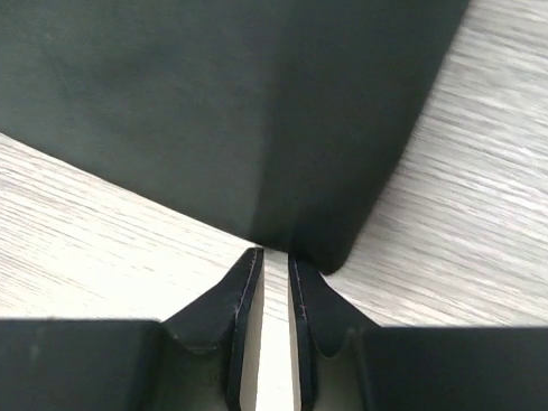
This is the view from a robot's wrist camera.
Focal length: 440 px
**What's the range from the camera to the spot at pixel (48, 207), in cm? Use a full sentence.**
In this image, the depth of the spot at pixel (48, 207) is roughly 17.6 cm.

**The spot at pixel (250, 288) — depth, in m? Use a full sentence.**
Relative to the camera, the spot at pixel (250, 288) sits at a depth of 0.107 m.

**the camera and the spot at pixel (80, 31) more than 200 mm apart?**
no

